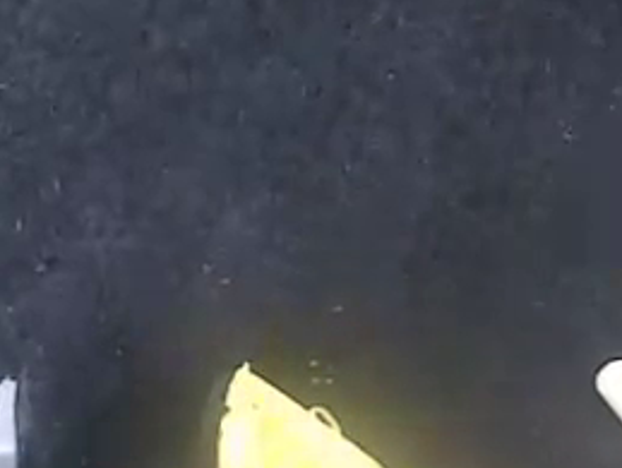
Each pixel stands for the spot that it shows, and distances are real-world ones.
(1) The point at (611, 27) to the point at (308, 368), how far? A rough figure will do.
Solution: about 6cm
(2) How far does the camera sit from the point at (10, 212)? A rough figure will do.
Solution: about 13cm
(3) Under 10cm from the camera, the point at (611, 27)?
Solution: no
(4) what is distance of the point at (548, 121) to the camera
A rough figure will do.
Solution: about 15cm
